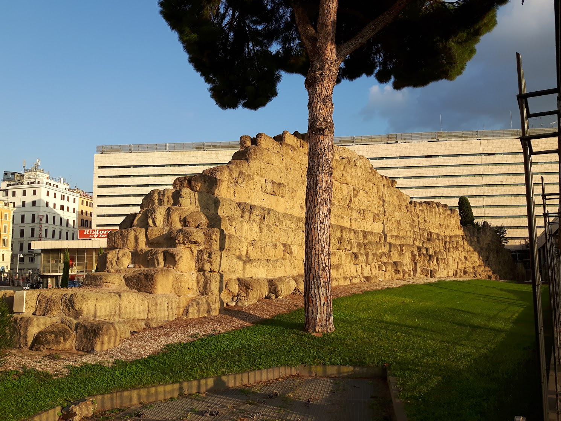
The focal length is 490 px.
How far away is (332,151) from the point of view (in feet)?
31.1

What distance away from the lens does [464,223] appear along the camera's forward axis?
43632mm

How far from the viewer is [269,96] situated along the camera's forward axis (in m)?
13.9

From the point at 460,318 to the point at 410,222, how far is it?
15.3 meters

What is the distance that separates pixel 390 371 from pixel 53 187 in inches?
3212

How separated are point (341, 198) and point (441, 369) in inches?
508

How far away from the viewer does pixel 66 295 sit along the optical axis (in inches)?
313

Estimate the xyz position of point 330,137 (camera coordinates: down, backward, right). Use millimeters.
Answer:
(-1439, -9651, 990)

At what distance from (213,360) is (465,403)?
132 inches

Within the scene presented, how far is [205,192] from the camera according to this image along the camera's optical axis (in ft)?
39.4

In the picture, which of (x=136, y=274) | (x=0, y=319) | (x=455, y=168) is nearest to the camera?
(x=0, y=319)

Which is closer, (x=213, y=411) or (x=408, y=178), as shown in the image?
(x=213, y=411)

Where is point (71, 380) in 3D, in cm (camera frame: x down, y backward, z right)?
(198, -574, -244)

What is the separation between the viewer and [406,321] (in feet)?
31.8

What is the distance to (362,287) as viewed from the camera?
16489mm

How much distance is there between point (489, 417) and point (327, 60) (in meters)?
7.32

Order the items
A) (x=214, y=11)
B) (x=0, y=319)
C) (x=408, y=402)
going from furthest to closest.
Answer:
(x=214, y=11) → (x=0, y=319) → (x=408, y=402)

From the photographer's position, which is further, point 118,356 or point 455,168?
point 455,168

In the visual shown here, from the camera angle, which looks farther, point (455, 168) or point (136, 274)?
point (455, 168)

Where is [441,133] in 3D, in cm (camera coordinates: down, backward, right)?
(-1026, -6569, 2148)

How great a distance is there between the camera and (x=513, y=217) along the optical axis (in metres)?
61.9

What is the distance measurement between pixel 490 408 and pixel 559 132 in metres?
2.63

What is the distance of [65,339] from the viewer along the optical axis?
7.12 m
